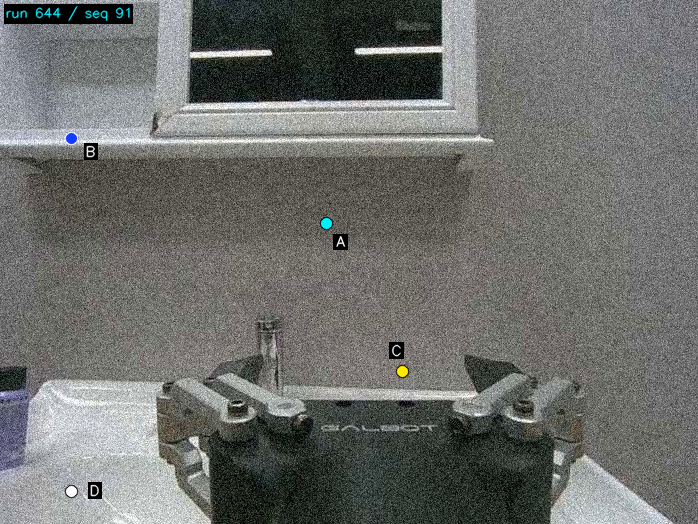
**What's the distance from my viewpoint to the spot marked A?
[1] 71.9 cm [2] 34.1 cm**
1

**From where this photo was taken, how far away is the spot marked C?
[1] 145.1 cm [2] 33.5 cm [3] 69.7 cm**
3

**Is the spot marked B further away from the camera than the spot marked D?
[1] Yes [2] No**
1

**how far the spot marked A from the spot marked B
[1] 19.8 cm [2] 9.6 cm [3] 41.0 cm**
3

